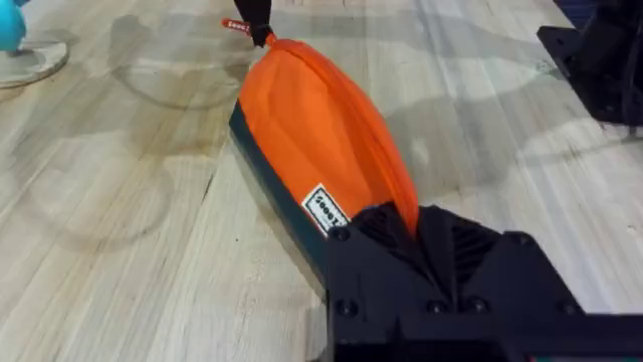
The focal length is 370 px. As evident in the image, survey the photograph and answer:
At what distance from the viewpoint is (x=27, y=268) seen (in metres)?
0.244

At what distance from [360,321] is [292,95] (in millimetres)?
150

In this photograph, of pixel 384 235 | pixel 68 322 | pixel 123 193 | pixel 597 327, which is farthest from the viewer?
pixel 123 193

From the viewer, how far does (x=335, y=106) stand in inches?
8.40

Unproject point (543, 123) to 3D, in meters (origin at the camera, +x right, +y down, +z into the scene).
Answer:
(0.236, -0.065, 0.384)

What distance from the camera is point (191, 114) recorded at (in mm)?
358

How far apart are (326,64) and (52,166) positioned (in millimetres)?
245

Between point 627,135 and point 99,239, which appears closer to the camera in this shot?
point 99,239

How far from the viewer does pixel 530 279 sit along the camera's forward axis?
13.9cm

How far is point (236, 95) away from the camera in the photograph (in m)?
0.383

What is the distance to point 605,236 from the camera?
0.291m

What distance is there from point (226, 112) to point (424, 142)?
0.196 meters

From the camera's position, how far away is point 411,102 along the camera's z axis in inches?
15.51

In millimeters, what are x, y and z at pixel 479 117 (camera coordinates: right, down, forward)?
(169, -71, 384)

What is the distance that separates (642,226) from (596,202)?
3.6cm

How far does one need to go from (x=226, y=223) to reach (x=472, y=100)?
298 mm

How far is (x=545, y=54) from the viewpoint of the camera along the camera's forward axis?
481 mm

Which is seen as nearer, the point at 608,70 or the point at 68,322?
the point at 68,322

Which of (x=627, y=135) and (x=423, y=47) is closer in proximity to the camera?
(x=627, y=135)

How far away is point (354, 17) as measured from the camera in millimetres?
518

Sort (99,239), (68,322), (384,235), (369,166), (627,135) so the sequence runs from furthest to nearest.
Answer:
(627,135), (99,239), (68,322), (369,166), (384,235)

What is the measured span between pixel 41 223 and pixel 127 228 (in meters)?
0.062

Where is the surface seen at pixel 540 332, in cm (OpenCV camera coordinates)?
(6.2, 4.1, 10.3)
